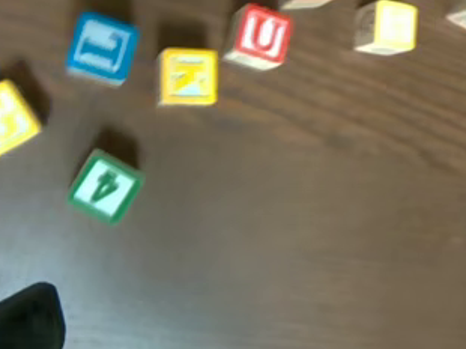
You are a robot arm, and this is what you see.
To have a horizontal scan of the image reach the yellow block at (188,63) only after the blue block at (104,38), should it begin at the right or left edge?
left
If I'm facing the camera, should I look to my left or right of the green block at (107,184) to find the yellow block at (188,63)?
left
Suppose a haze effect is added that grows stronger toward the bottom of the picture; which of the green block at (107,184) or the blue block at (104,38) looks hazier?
the green block
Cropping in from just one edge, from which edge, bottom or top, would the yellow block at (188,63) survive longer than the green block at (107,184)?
bottom
